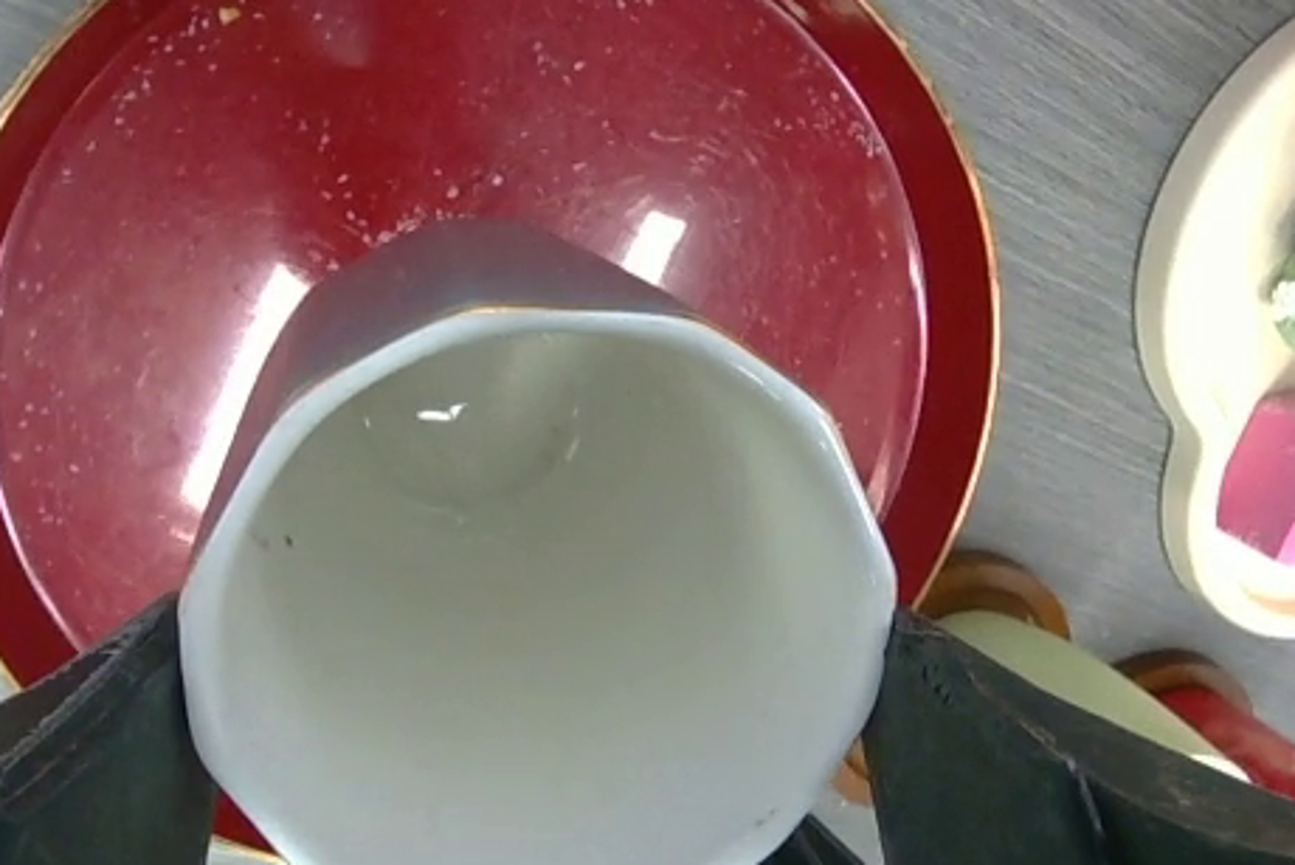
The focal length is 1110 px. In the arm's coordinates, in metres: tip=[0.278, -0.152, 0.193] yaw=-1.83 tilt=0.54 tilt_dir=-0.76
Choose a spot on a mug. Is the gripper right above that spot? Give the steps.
Mug: at (536, 610)
Spot straight below the gripper: (427, 406)
Gap right in the picture ≈ 0.010 m
Gap up in the picture ≈ -0.020 m
Picture right, in the arm's axes = (cos(yaw), sin(yaw)) = (cos(-1.83), sin(-1.83)) = (-0.256, -0.967)
Picture up, in the arm's axes = (-sin(yaw), cos(yaw)) = (0.967, -0.256)
Move = gap right × picture right + gap up × picture up = 0.010 × (-0.256, -0.967) + (-0.020) × (0.967, -0.256) = (-0.022, -0.005) m
Goal = tip + move = (0.278, -0.152) + (-0.022, -0.005) = (0.256, -0.157) m
Distance to move = √((-0.022)² + (-0.005)²) = 0.023 m
Lined up (within 0.02 m)? 0.023 ≥ 0.02, so no
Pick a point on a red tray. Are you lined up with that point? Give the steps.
Red tray: at (550, 38)
Spot straight below the gripper: (427, 406)
Gap right in the picture ≈ 0.048 m
Gap up in the picture ≈ 0.071 m
Picture right, in the arm's axes = (cos(yaw), sin(yaw)) = (cos(-1.83), sin(-1.83)) = (-0.256, -0.967)
Picture up, in the arm's axes = (-sin(yaw), cos(yaw)) = (0.967, -0.256)
Move = gap right × picture right + gap up × picture up = 0.048 × (-0.256, -0.967) + 0.071 × (0.967, -0.256) = (0.056, -0.065) m
Goal = tip + move = (0.278, -0.152) + (0.056, -0.065) = (0.334, -0.217) m
Distance to move = √(0.056² + (-0.065)²) = 0.086 m
Lined up (within 0.02 m)? 0.086 ≥ 0.02, so no
